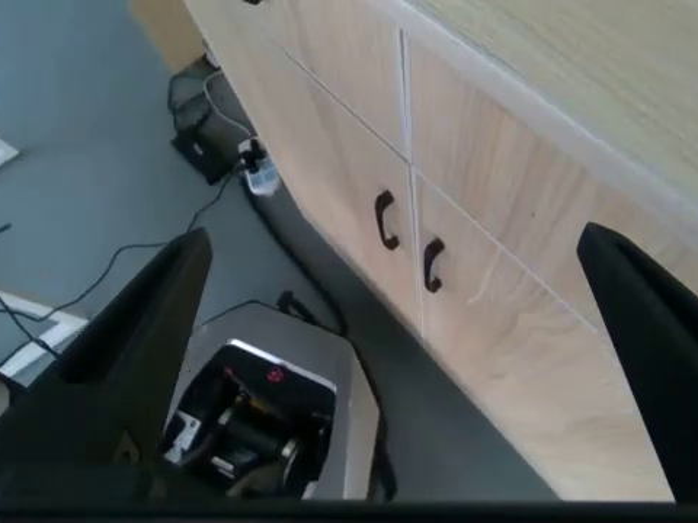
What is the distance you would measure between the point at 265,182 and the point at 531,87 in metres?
1.081

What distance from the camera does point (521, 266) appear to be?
0.321m

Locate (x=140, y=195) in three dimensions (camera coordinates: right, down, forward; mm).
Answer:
(-564, -180, 1306)

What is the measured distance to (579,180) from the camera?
0.694 feet

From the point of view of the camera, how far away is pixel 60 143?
1.399 meters

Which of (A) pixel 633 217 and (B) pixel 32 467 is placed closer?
(B) pixel 32 467

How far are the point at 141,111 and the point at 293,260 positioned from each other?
0.673 meters

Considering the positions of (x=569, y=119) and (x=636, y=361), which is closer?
(x=636, y=361)

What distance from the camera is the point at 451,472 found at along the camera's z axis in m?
0.993

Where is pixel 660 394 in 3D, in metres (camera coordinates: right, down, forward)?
(0.058, 0.025, 0.086)

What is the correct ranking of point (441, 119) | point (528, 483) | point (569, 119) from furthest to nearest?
point (528, 483)
point (441, 119)
point (569, 119)

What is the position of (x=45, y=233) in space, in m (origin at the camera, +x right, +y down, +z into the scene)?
(-0.818, -0.077, 1.308)

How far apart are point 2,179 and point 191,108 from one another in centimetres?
57.9

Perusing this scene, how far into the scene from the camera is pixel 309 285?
1161 millimetres

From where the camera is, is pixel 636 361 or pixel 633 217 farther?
pixel 633 217

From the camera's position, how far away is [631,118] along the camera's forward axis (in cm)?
19.7

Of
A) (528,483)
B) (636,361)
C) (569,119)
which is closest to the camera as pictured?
(636,361)

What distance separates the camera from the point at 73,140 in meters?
1.398

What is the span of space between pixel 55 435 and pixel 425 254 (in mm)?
416

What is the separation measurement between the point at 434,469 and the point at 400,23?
3.139 feet

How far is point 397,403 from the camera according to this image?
3.439 feet

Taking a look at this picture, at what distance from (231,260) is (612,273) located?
3.805ft

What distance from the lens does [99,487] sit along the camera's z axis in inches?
2.43
